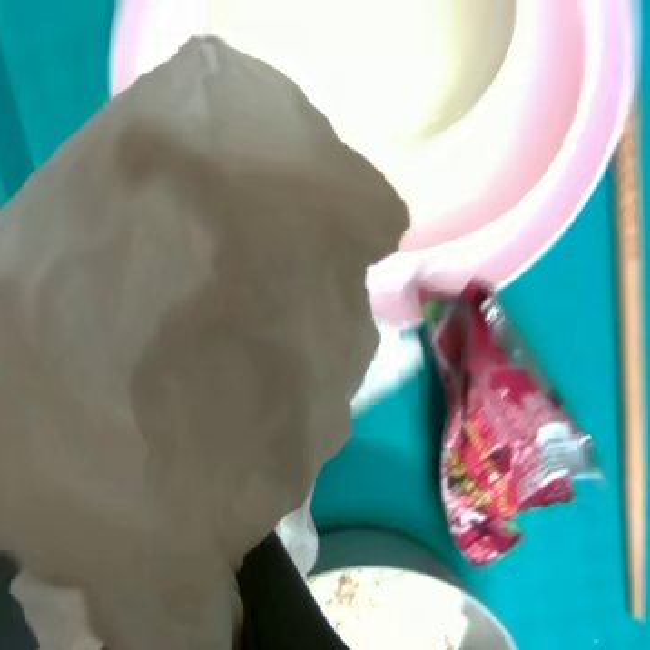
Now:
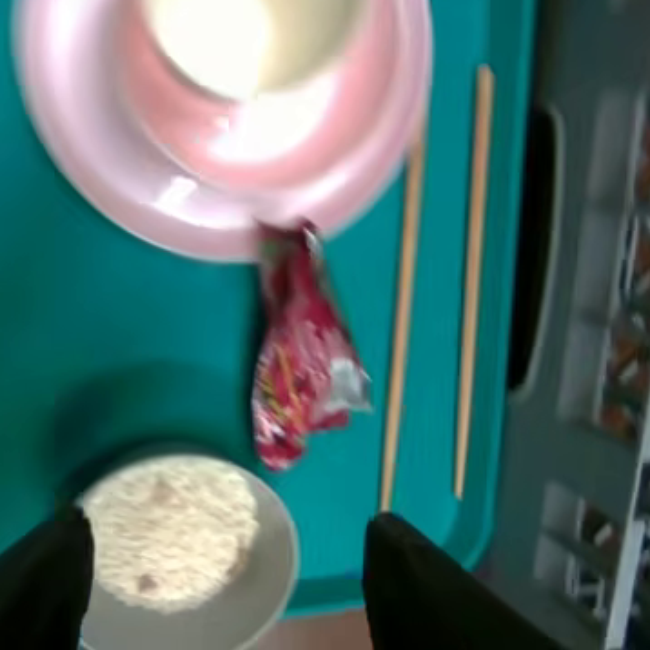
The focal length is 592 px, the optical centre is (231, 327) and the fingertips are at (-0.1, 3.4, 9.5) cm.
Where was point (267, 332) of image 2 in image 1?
[449, 412]
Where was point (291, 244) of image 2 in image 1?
[466, 311]
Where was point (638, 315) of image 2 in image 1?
out of view
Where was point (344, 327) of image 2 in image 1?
[548, 390]
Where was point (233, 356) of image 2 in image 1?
[410, 434]
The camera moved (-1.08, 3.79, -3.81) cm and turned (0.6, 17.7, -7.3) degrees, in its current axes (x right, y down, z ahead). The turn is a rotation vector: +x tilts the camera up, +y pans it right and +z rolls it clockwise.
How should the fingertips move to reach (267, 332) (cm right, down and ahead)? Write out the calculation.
In image 1: (449, 412)
Lens distortion: small
Without the rotation = (449, 412) rotated by (-0.6, -17.7, 7.3) degrees = (246, 427)
Shift in y = 427 − 332 = 95 px
Pixels from centre = 427 − 327 = 100 px
Depth = (focal length × move down − pixels from centre × move ahead) / shift = (592 × 3.79 − 100 × (-3.81)) / 95 = (2243.68 − (-381)) / 95 = 2624.68 / 95 = 27.6 cm
Right of the camera = (x − centre x) × depth / focal length = (267 − 231) × 27.6 / 592 = 1.7 cm
Down from the camera = (y − centre y) × depth / focal length = (332 − 327) × 27.6 / 592 = 0.2 cm
Offset = (right, down, depth) − fingertips = (1.7, 0.2, 27.6) − (-0.1, 3.4, 9.5) = (1.8, -3.2, 18.1) cm
Between the fingers? no
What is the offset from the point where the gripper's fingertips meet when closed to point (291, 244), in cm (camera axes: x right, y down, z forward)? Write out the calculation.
In image 1: (466, 311)
Lens distortion: small
Without the rotation = (466, 311) rotated by (-0.6, -17.7, 7.3) degrees = (272, 335)
Shift in y = 335 − 244 = 91 px
Pixels from centre = 335 − 327 = 8 px
Depth = (focal length × move down − pixels from centre × move ahead) / shift = (592 × 3.79 − 8 × (-3.81)) / 91 = (2243.68 − (-30.48)) / 91 = 2274.16 / 91 = 25.0 cm
Right of the camera = (x − centre x) × depth / focal length = (291 − 231) × 25.0 / 592 = 2.5 cm
Down from the camera = (y − centre y) × depth / focal length = (244 − 327) × 25.0 / 592 = -3.5 cm
Offset = (right, down, depth) − fingertips = (2.5, -3.5, 25.0) − (-0.1, 3.4, 9.5) = (2.6, -6.9, 15.5) cm
Between the fingers? no
